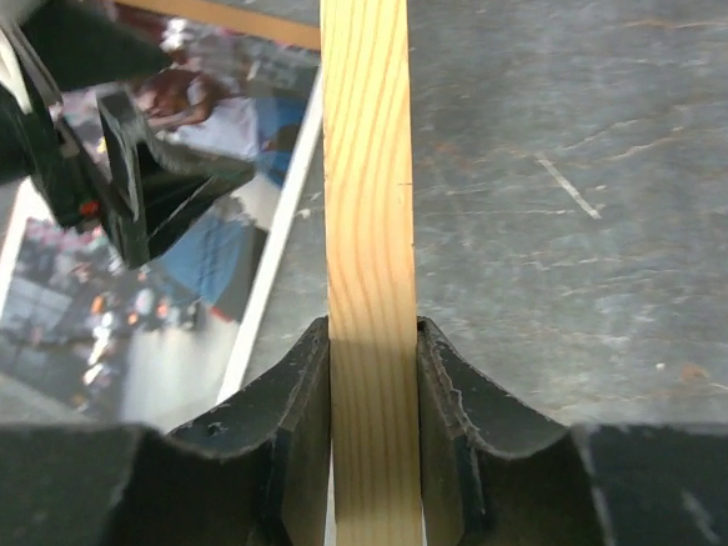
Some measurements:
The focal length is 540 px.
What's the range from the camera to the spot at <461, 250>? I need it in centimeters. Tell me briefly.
About 43.9 centimetres.

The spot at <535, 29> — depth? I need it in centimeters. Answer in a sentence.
The spot at <535, 29> sits about 42.2 centimetres away.

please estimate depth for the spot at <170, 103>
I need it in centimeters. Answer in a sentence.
It's roughly 50.9 centimetres from the lens.

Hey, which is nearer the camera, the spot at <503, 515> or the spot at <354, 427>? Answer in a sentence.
It's the spot at <503, 515>.

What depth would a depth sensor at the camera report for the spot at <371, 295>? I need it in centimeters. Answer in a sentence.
The depth is 12.2 centimetres.

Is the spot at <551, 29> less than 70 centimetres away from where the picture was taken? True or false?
true

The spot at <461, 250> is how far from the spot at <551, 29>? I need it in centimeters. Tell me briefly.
Just about 18.8 centimetres.

